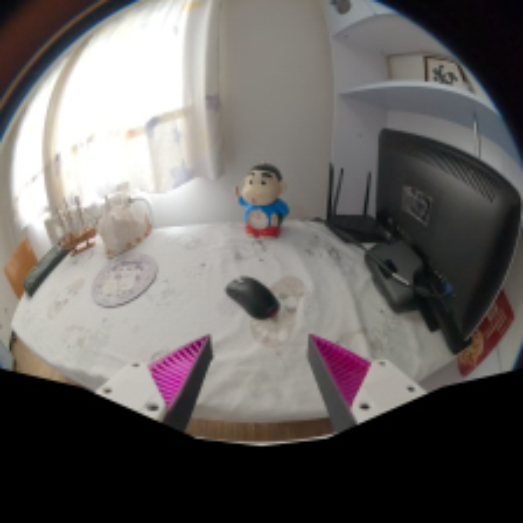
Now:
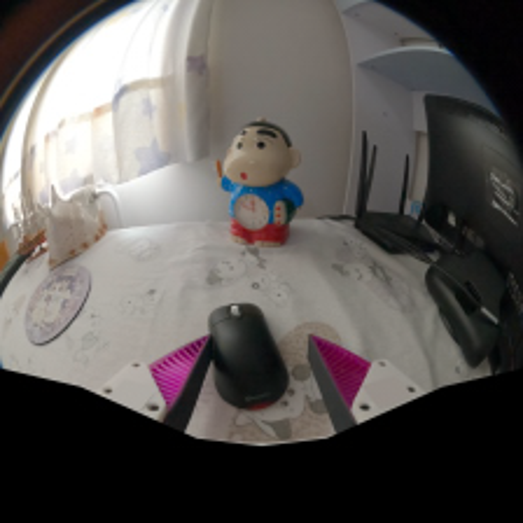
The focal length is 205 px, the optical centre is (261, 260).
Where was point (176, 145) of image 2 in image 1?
[199, 165]
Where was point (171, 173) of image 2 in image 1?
[195, 185]
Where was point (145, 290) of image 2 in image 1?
[199, 264]
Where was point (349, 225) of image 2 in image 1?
[321, 224]
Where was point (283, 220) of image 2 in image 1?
[276, 224]
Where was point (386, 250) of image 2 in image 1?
[343, 241]
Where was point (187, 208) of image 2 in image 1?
[208, 211]
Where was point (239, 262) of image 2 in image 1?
[251, 248]
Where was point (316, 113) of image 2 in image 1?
[303, 138]
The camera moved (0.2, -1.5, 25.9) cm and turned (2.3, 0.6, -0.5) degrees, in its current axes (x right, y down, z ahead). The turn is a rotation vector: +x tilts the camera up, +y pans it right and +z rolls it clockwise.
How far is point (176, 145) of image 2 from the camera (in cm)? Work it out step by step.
Same point in image 1: (199, 165)
Lens distortion: too large to triangulate
Depth by eye ≈ 53.5 cm
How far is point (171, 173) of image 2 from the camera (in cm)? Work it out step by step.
Same point in image 1: (195, 185)
Lens distortion: too large to triangulate
Depth by eye ≈ 61.0 cm
